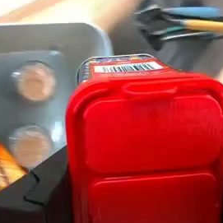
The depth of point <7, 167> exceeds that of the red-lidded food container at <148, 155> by 14 cm.
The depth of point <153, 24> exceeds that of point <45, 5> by 6 cm.
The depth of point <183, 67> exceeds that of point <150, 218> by 30 cm.
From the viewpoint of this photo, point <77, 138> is 7 cm away.
